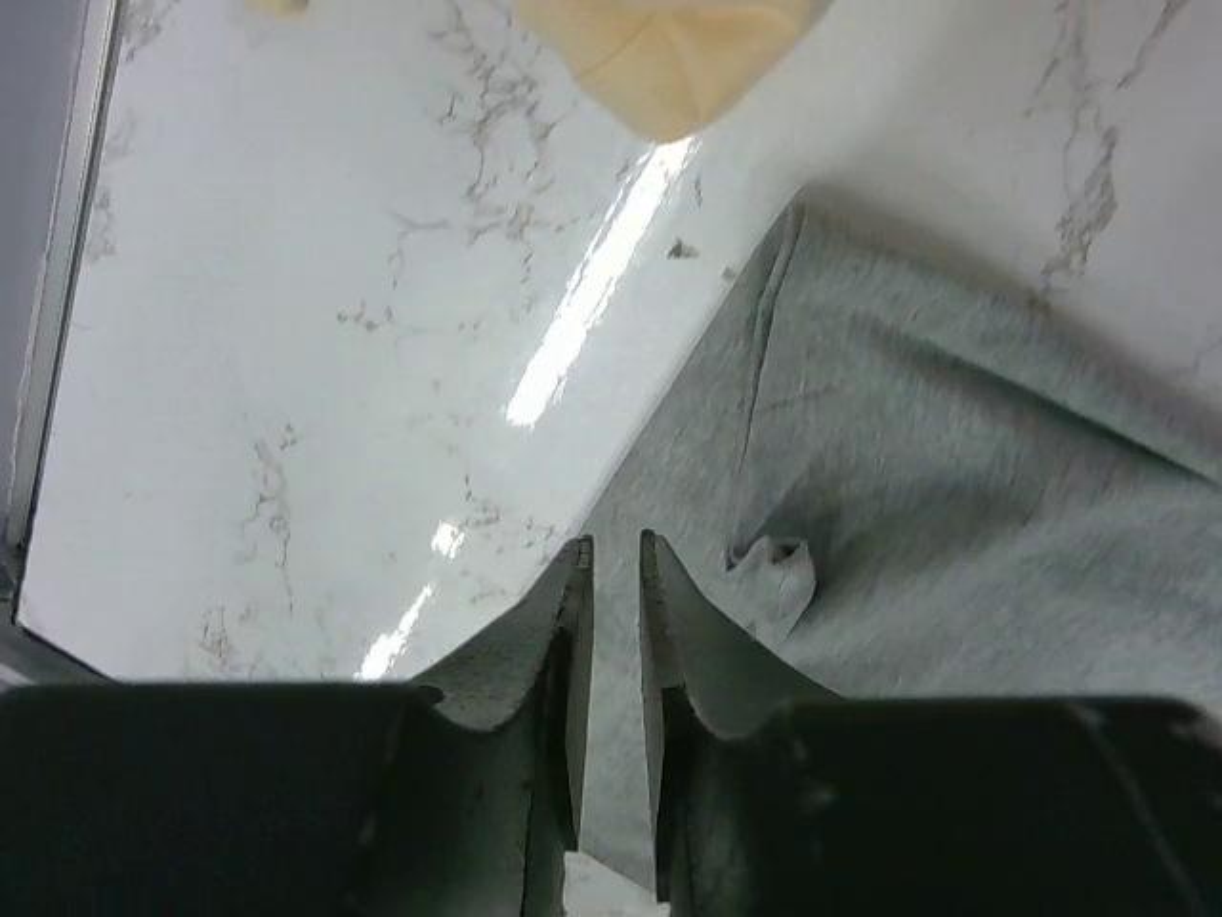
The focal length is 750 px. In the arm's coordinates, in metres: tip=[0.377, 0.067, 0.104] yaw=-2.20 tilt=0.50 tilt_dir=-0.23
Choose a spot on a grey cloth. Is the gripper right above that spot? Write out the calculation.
Grey cloth: at (930, 495)
Going straight down, the gripper lands at: (679, 404)
Gap right in the image ≈ 0.076 m
Gap up in the image ≈ -0.021 m
Image right, in the arm's axes = (cos(yaw), sin(yaw)) = (cos(-2.20), sin(-2.20)) = (-0.589, -0.808)
Image up, in the arm's axes = (-sin(yaw), cos(yaw)) = (0.808, -0.589)
Move = gap right * image right + gap up * image up = 0.076 * (-0.589, -0.808) + (-0.021) * (0.808, -0.589) = (-0.062, -0.049) m
New position = tip + move = (0.377, 0.067) + (-0.062, -0.049) = (0.315, 0.018) m
Distance to move = sqrt((-0.062)^2 + (-0.049)^2) = 0.079 m
Lined up (within 0.02 m)? 0.079 >= 0.02, so no
